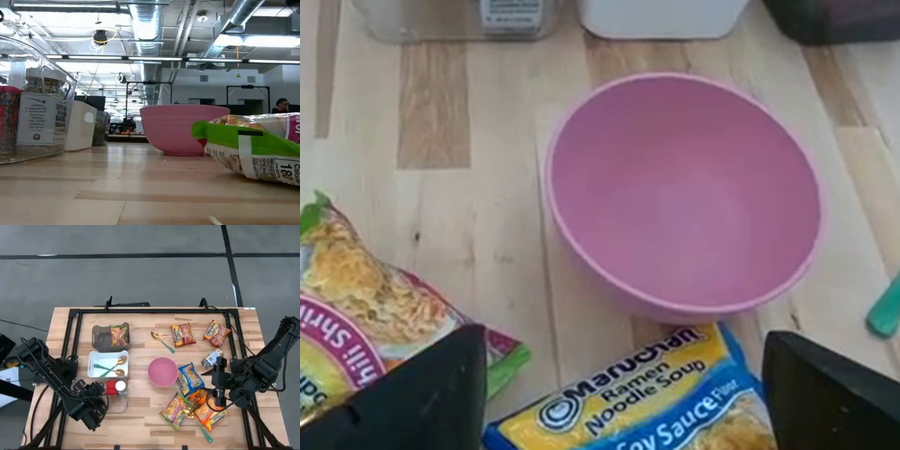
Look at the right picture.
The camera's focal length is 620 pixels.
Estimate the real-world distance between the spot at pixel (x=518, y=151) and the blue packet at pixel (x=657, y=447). The actual distance between the spot at pixel (x=518, y=151) and the blue packet at pixel (x=657, y=447) is close to 215 millimeters.
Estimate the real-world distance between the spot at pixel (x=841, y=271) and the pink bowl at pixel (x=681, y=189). The actual distance between the spot at pixel (x=841, y=271) and the pink bowl at pixel (x=681, y=189) is close to 116 millimeters.
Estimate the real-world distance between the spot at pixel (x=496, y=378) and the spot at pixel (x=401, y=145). The actual distance between the spot at pixel (x=496, y=378) and the spot at pixel (x=401, y=145) is close to 175 millimeters.
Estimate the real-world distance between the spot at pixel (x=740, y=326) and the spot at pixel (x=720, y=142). The actual distance between the spot at pixel (x=740, y=326) and the spot at pixel (x=720, y=142) is close to 112 millimeters.
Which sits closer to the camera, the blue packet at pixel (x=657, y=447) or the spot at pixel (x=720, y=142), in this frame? Of the blue packet at pixel (x=657, y=447) and the spot at pixel (x=720, y=142), nearest the camera position is the blue packet at pixel (x=657, y=447).
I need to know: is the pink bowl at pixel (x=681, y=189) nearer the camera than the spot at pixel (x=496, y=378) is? No
